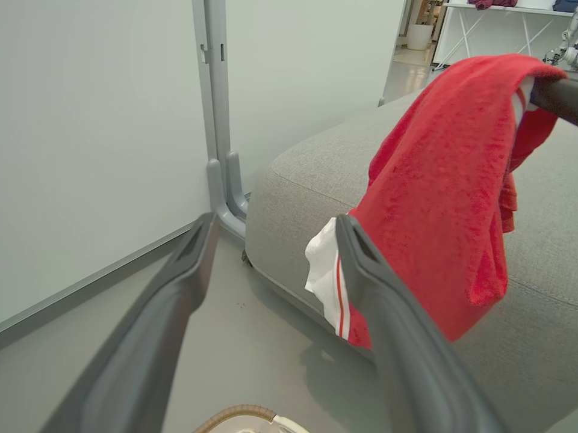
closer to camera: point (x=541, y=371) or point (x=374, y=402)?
Point (x=541, y=371).
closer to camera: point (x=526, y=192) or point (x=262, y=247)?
Point (x=526, y=192).
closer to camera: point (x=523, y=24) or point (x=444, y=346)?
Point (x=444, y=346).
